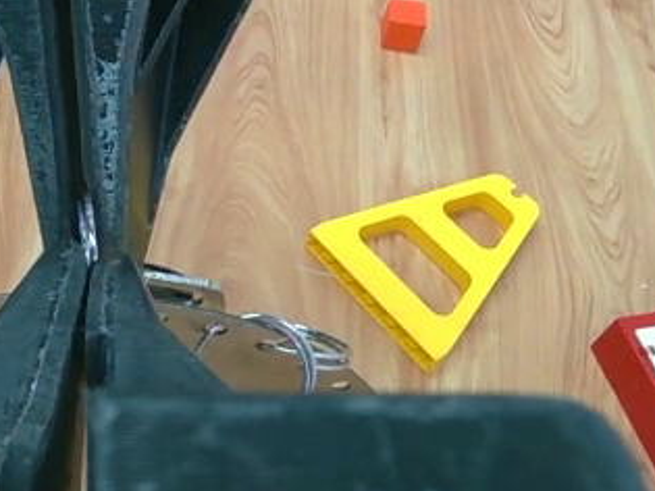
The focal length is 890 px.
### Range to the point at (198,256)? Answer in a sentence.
Measured from the camera, the point at (198,256) is 497 mm away.

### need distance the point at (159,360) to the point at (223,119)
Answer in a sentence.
The Euclidean distance from the point at (159,360) to the point at (223,119) measures 475 mm.

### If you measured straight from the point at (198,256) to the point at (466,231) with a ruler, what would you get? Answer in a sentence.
The segment joining the point at (198,256) and the point at (466,231) has a length of 157 mm.

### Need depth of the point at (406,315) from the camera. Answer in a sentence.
The point at (406,315) is at a depth of 490 mm.

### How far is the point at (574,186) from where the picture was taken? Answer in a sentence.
The camera depth at the point at (574,186) is 587 mm.

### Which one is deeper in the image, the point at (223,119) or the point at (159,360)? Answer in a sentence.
When the point at (159,360) and the point at (223,119) are compared by camera distance, the farther is the point at (223,119).

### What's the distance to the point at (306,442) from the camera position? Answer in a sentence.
The point at (306,442) has a depth from the camera of 35 mm.

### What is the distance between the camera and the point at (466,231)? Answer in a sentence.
Along the camera's viewing axis, the point at (466,231) is 546 mm out.

